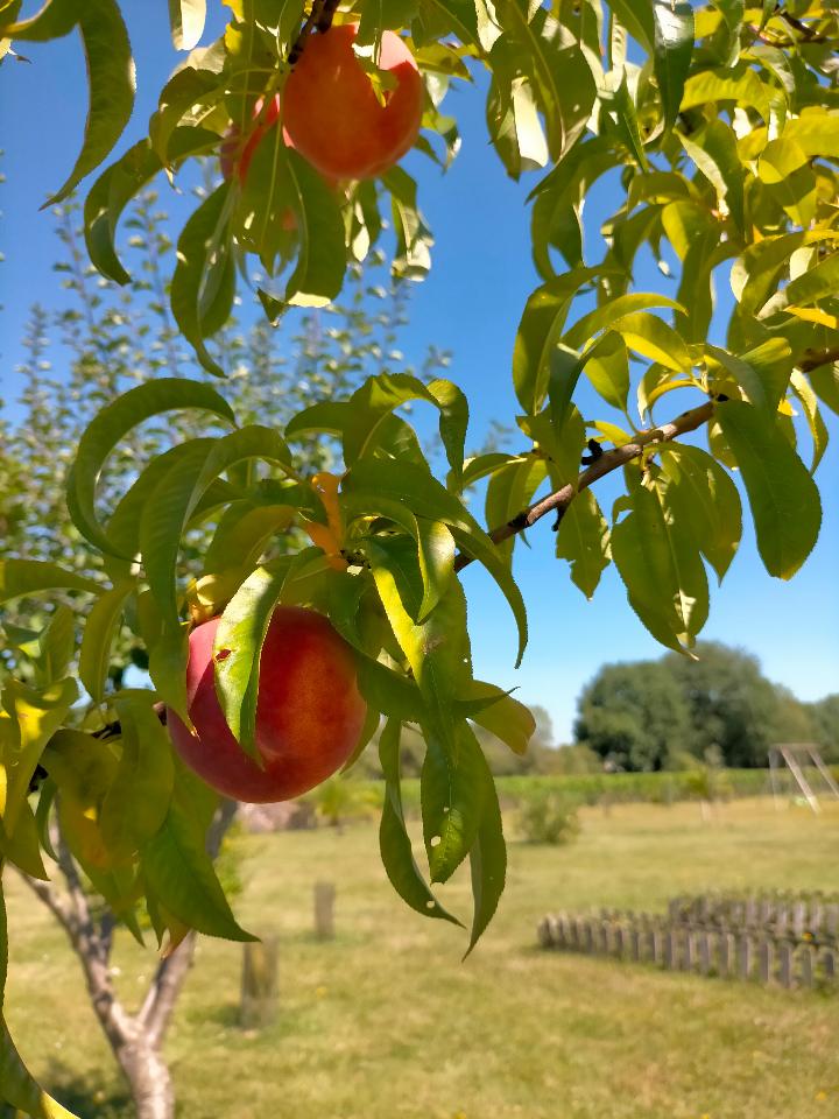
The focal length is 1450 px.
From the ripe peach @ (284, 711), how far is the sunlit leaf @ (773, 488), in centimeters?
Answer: 20.7
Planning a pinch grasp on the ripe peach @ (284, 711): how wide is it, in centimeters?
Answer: 7.4
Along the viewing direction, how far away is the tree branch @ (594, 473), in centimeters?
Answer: 61.0
